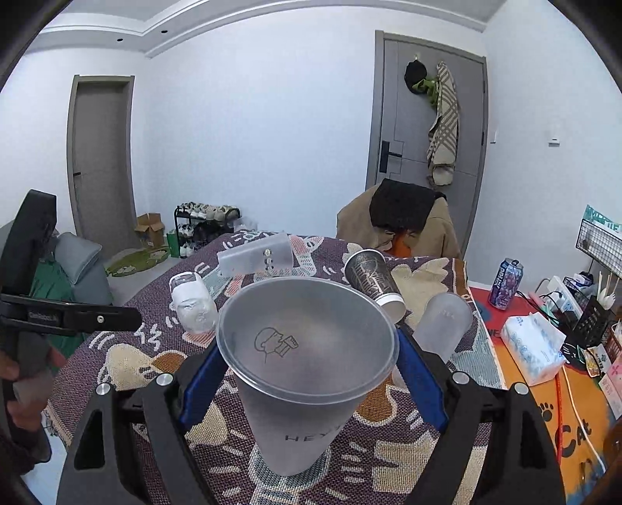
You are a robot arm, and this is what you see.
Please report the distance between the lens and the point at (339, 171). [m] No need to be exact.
Roughly 1.69 metres
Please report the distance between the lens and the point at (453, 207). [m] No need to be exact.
Roughly 1.56 metres
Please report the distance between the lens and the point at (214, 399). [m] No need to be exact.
Roughly 0.24 metres
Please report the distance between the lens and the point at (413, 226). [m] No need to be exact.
Roughly 0.93 metres
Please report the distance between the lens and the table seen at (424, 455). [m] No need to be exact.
Roughly 0.18 metres
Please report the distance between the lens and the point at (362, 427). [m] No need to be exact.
Roughly 0.22 metres
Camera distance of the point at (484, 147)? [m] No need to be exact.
Roughly 1.27 metres
